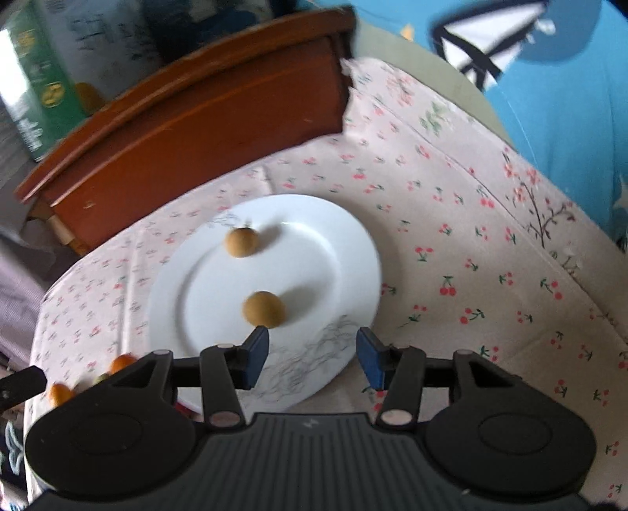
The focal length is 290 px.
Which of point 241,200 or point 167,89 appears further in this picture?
point 241,200

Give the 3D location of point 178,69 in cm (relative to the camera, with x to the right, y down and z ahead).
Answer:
(-13.4, -19.8, 22.8)

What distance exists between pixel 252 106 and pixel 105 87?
0.662 ft

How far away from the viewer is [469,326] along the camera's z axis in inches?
6.63

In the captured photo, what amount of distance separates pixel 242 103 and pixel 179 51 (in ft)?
0.940

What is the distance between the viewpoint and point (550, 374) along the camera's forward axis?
4.98 inches

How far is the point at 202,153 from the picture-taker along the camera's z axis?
323 mm

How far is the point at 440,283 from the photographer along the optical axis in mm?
195

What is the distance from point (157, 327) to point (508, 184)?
287mm

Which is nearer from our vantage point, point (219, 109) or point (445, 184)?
point (445, 184)

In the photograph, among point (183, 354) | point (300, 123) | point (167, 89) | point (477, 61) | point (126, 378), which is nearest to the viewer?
point (126, 378)

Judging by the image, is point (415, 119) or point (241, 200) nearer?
point (415, 119)

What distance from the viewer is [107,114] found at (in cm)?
23.0

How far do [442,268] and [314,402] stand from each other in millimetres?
132

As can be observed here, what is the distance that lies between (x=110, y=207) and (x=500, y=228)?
438mm

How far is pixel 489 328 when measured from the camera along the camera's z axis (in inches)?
6.36

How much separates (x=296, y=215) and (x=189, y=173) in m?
0.175

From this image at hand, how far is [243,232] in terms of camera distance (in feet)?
0.804

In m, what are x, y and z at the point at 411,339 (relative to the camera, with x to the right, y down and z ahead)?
(0.066, 0.049, 0.178)

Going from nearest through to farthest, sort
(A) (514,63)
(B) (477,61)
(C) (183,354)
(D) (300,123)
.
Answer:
(A) (514,63) → (B) (477,61) → (C) (183,354) → (D) (300,123)

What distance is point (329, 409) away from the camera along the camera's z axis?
0.540 feet

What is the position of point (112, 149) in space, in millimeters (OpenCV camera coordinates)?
(-236, -137, 273)

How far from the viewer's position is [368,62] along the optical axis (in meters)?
0.239
